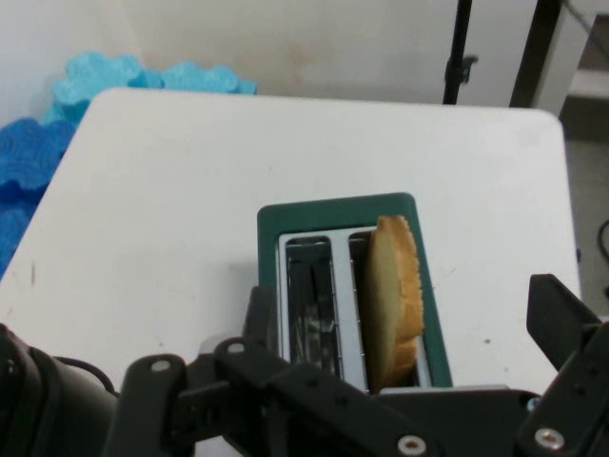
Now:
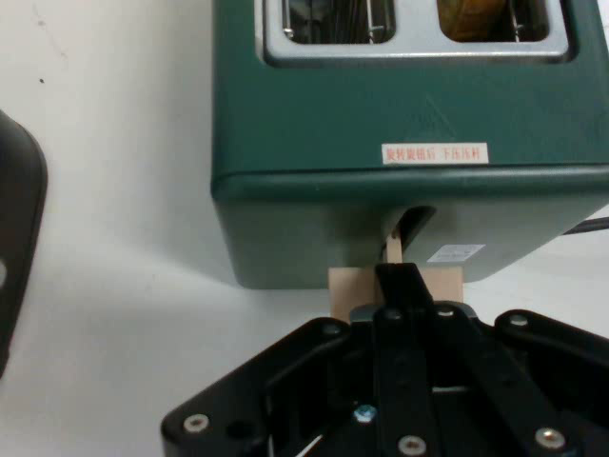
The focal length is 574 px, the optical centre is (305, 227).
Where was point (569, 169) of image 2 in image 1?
out of view
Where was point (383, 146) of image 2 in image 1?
out of view
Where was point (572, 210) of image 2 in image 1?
out of view
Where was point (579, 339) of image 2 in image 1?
out of view
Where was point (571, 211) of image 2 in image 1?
out of view
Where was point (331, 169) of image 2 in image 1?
out of view
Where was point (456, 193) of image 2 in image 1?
out of view
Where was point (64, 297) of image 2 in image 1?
out of view
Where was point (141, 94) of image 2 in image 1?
hidden
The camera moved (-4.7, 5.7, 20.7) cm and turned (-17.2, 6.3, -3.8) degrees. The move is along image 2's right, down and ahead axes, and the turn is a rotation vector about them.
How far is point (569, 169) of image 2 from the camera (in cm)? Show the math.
Match in image 1: out of view, so can't triangulate
Depth ≈ 16.6 cm
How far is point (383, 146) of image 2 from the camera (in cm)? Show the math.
Match in image 1: out of view, so can't triangulate
Depth ≈ 16.3 cm
